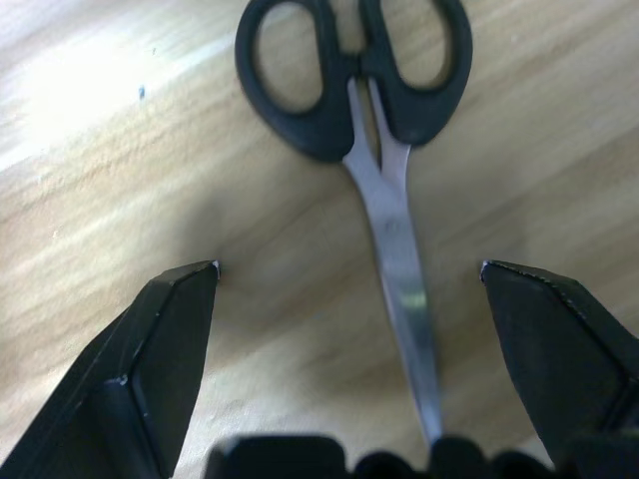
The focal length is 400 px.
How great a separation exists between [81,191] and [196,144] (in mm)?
36

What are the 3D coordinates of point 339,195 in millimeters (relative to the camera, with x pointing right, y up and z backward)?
(6, 13, -109)

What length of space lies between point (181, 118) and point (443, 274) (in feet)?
0.280

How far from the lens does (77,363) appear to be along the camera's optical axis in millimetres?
63

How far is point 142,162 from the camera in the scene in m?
0.111

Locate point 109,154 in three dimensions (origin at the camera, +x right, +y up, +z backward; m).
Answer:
(-0.060, 0.025, -0.112)

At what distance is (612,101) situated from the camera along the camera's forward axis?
0.110 meters

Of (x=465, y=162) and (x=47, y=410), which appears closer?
(x=47, y=410)

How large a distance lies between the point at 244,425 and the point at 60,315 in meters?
0.061

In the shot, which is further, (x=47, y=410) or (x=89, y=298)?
(x=89, y=298)

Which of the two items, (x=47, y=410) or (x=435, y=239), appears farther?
(x=435, y=239)

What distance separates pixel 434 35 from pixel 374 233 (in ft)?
0.194

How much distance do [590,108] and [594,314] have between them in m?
0.070

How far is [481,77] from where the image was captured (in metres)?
0.110

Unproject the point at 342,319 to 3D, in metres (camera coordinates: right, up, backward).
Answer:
(0.006, -0.021, -0.107)

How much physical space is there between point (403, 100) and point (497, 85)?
1.16 inches

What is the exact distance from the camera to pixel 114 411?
2.39 inches

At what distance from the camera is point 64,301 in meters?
0.111

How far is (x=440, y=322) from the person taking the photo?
105mm

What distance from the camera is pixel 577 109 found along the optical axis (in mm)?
110

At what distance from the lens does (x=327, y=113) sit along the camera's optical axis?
0.105 meters
